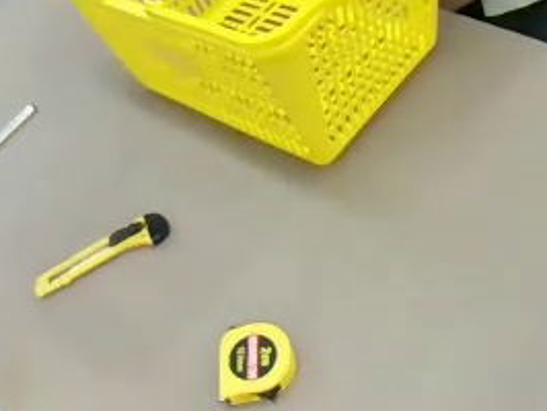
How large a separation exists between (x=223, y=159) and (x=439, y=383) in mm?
317

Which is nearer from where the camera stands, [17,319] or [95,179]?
[17,319]

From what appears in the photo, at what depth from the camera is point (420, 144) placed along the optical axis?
660 millimetres

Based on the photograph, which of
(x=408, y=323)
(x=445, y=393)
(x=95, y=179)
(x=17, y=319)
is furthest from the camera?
(x=95, y=179)

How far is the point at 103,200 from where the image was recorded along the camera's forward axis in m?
0.75

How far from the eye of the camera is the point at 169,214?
0.71m

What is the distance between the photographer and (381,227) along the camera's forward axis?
62.1cm

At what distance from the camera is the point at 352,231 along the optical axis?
0.63 metres

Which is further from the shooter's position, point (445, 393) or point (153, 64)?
point (153, 64)

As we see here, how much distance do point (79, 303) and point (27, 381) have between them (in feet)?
0.29

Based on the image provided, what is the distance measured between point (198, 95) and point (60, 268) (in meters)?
0.21

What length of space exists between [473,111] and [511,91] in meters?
0.04

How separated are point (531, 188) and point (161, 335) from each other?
13.31 inches

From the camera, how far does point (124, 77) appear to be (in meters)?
0.86

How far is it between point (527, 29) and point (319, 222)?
0.40 m

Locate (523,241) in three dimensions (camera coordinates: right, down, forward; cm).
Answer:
(19.8, 2.9, 56.8)

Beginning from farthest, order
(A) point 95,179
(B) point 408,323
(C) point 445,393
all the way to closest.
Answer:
(A) point 95,179, (B) point 408,323, (C) point 445,393

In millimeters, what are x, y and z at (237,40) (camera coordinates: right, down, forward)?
(-28, -117, 522)

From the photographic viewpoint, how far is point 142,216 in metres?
0.70

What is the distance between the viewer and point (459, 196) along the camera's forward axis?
0.61 metres

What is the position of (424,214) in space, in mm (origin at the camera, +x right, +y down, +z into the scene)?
(126, 8, 613)

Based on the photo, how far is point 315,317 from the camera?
0.59 m
